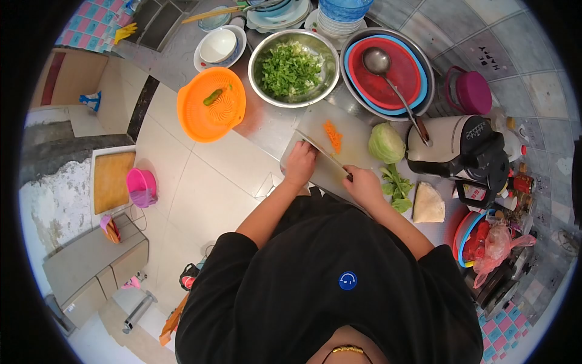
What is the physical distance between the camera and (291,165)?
0.487 m

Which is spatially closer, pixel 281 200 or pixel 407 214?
pixel 281 200

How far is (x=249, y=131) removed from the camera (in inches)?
22.70

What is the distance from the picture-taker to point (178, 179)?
1.454 m

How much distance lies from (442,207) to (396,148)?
36.3 centimetres

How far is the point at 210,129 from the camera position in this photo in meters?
0.496

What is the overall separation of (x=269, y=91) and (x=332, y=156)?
0.892ft

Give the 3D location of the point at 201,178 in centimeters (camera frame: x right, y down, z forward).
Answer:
(-90.7, -3.8, 145.9)

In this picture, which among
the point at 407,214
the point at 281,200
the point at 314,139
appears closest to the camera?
the point at 281,200

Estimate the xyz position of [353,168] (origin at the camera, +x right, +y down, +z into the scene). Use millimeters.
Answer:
(118, -35, 432)

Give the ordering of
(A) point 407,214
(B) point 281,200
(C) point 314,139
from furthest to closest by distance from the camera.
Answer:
(A) point 407,214 → (C) point 314,139 → (B) point 281,200

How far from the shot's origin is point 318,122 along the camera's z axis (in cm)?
53.9

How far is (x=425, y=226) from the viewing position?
60.7 cm

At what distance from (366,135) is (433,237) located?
517mm

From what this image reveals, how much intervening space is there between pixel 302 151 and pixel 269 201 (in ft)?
0.515

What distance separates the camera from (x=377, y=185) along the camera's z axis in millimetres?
413

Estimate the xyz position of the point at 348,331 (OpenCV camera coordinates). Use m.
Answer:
(0.049, 0.167, 0.156)

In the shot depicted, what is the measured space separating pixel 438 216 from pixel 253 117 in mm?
781

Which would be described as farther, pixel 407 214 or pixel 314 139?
pixel 407 214

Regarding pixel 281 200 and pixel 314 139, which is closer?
pixel 281 200

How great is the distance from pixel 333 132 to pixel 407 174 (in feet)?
0.987

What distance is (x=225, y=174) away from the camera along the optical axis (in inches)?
57.28

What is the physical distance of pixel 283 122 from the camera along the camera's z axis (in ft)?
1.826
